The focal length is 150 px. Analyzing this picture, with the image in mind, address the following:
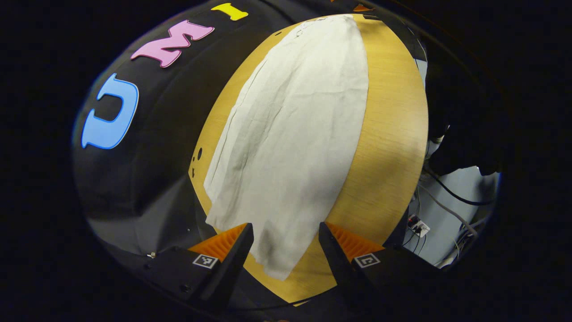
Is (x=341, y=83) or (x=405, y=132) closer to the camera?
(x=405, y=132)

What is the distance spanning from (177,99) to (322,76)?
573 mm

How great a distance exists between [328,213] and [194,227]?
2.263 ft

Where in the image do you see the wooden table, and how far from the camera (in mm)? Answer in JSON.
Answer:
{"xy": [393, 134], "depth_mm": 116}

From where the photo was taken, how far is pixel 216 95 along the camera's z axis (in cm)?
58.2

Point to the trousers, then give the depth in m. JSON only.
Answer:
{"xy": [290, 147], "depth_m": 0.199}

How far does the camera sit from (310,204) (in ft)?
0.533

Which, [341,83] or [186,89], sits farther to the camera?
[186,89]

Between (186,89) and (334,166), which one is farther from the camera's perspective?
(186,89)

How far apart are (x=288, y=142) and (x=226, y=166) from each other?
18.5 cm

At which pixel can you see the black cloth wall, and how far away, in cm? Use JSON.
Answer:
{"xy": [170, 125], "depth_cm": 43.6}

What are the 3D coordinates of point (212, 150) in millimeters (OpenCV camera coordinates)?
(-243, -50, 423)

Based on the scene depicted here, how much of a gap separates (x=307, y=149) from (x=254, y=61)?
1.838 ft

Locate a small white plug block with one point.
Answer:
(418,227)

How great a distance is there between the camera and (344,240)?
3.82 inches

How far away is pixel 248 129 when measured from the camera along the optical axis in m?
0.250

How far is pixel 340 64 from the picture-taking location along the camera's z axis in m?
0.171

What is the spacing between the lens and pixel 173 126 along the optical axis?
45.7 centimetres

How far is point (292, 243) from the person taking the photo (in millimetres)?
159

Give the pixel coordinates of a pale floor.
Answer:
(464, 183)

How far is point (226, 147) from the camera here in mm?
337

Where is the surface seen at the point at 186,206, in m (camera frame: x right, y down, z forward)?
(-0.504, 0.246, 0.566)
